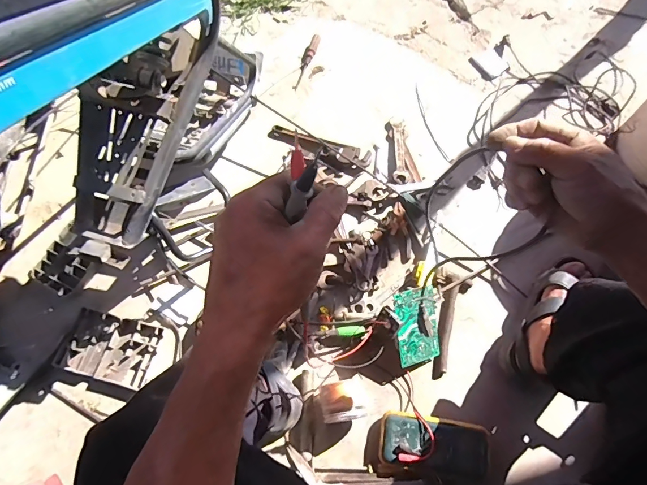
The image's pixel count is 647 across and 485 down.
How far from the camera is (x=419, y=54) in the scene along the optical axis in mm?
1150

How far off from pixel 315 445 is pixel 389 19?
1220mm

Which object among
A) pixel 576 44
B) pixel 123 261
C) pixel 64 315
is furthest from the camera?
pixel 576 44

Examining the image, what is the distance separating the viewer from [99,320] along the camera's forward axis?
0.817 meters

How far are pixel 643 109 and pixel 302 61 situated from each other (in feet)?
2.871

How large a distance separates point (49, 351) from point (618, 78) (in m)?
1.558

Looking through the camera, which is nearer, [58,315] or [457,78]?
[58,315]

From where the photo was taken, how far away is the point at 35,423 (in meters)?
0.766

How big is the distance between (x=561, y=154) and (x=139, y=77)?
21.06 inches

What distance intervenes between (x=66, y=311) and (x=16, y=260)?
0.216m

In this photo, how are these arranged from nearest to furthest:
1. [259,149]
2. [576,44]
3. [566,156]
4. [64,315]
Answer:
[566,156]
[64,315]
[259,149]
[576,44]

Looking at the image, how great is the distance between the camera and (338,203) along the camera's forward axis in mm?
268

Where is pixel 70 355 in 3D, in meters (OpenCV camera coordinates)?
(-0.527, 0.235, 0.794)

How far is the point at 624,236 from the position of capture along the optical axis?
0.305m

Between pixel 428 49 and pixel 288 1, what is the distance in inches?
19.21

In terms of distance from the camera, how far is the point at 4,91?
28.1cm

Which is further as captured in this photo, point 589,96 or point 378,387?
point 589,96

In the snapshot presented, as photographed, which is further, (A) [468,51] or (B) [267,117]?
(A) [468,51]

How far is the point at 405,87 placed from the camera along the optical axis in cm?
107.1

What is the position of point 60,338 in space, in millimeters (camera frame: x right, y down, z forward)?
(-562, 206, 816)

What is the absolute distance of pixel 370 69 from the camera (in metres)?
1.112

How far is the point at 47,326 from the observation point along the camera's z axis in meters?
0.836

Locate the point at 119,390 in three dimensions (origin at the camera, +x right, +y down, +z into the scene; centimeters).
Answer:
(-41.8, 30.3, 78.0)
